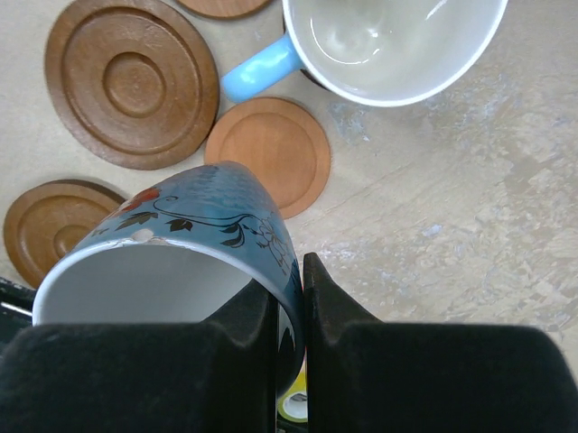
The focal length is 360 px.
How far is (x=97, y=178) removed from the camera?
10.28 inches

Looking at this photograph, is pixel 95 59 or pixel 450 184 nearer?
pixel 95 59

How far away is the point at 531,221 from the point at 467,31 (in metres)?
0.201

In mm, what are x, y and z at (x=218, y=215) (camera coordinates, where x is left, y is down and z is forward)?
(23, -2, 108)

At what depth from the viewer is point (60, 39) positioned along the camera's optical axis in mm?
216

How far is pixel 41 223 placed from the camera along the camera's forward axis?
26.4 centimetres

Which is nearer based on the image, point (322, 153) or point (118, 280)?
point (118, 280)

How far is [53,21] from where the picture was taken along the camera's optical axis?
8.69 inches

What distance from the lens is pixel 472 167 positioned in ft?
0.870

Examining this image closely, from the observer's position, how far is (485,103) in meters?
0.247

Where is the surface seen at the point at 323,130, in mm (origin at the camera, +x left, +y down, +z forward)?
(-20, -64, 250)

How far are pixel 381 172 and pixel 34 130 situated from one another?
0.820 feet

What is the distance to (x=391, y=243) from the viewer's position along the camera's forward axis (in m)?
0.288

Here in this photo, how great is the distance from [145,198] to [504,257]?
0.291 meters

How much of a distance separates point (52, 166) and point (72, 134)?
0.037 m

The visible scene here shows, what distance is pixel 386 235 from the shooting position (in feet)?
0.937

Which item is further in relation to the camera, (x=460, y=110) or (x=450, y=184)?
(x=450, y=184)

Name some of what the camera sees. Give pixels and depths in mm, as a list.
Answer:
- light brown coaster (267,149): 251 mm
- patterned blue cup (208,216): 105 mm
- pale blue cup (397,46): 210 mm
